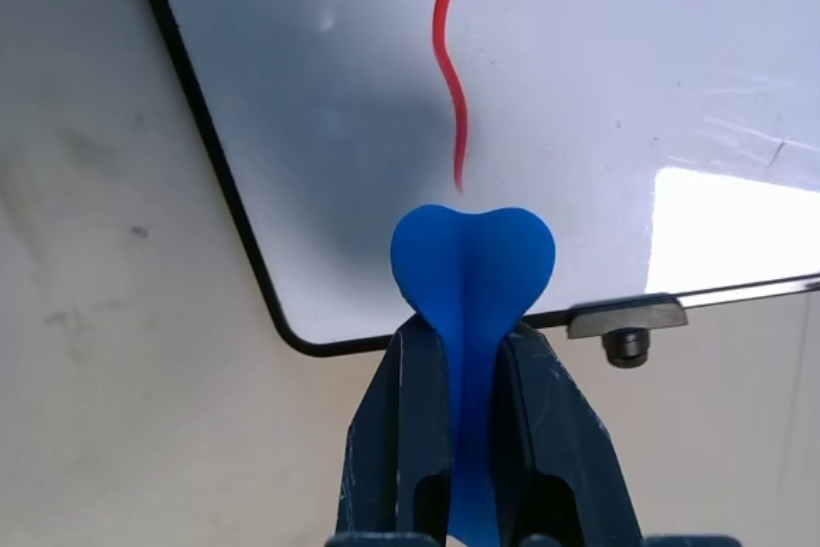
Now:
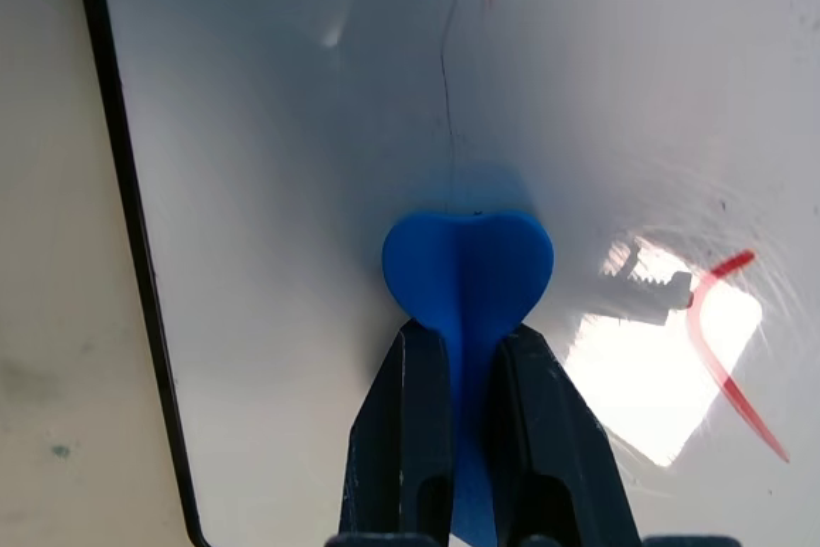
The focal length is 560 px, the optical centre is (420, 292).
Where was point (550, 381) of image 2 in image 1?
on the gripper
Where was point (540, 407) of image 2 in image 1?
on the gripper
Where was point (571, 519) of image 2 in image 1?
on the gripper
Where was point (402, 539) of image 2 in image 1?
on the gripper
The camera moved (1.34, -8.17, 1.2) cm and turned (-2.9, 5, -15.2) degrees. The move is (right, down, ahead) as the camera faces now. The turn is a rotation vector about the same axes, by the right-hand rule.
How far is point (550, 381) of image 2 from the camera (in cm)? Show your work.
Same point in image 1: it moves with the camera, so can't triangulate
Estimated depth ~ 9.6 cm
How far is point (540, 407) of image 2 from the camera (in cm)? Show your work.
Same point in image 1: it moves with the camera, so can't triangulate
Estimated depth ~ 9.1 cm
